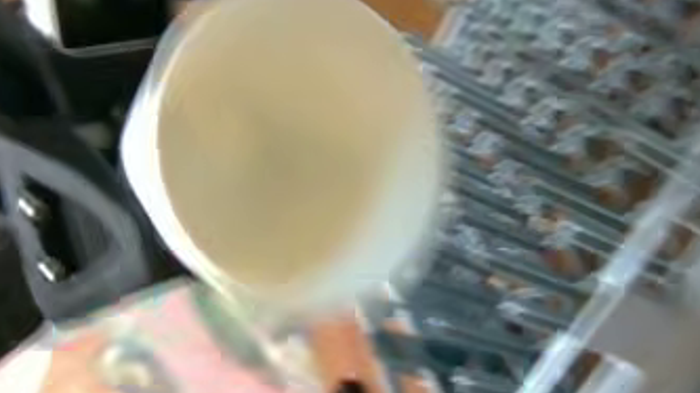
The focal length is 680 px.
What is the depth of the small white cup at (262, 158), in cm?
14.9
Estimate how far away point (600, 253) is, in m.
0.422
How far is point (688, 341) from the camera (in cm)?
31.5
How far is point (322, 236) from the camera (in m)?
0.150
